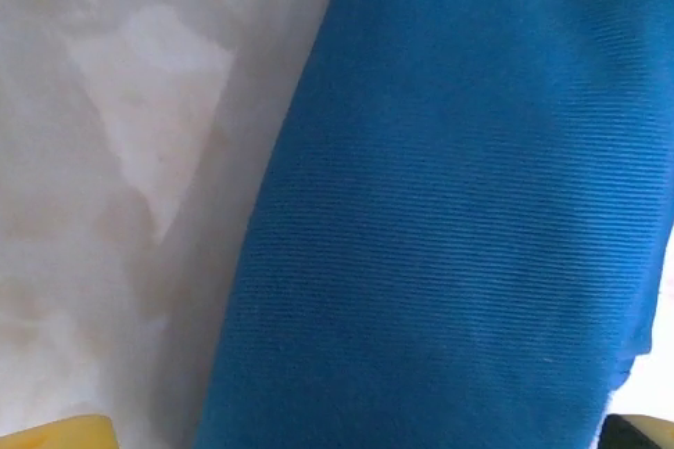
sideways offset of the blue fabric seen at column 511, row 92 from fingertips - right: 36 mm
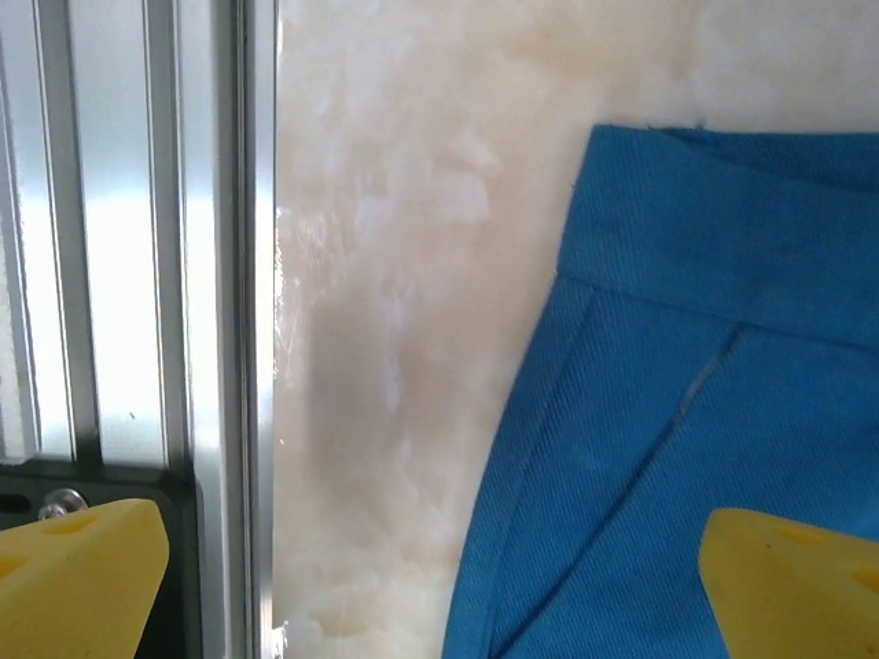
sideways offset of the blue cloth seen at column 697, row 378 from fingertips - right: 75 mm
